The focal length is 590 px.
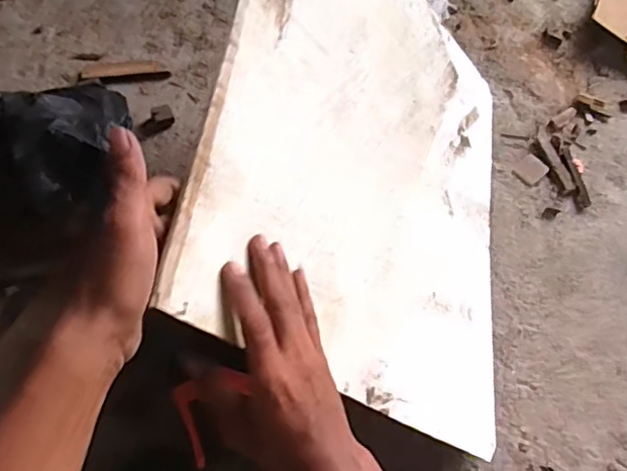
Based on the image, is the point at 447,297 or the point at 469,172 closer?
the point at 447,297

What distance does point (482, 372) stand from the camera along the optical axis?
78.0 centimetres

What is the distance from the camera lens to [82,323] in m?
0.33

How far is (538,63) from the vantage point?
104.3 cm

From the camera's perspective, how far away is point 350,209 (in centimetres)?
57.2

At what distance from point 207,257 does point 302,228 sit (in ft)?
0.38

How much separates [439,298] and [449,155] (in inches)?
8.43

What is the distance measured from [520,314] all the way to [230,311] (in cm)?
57.2

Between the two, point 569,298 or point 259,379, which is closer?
point 259,379

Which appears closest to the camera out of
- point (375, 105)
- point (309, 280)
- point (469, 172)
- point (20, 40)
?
point (309, 280)

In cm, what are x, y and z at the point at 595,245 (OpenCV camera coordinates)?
(43.9, 1.4, 90.6)

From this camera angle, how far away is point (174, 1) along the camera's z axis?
1.01m

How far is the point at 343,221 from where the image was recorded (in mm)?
556

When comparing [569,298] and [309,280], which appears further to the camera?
[569,298]

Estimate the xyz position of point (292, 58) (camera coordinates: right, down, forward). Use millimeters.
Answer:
(-20, -168, 547)

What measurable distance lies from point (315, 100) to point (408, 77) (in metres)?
0.23

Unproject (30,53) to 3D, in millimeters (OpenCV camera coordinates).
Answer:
(-458, -297, 949)

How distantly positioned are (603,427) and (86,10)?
103.1cm

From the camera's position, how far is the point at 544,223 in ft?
3.01

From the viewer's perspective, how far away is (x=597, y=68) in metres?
1.05

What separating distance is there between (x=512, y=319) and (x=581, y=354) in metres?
0.11

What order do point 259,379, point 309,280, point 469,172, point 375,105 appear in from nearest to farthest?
point 259,379
point 309,280
point 375,105
point 469,172

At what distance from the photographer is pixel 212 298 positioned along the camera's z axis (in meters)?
0.41
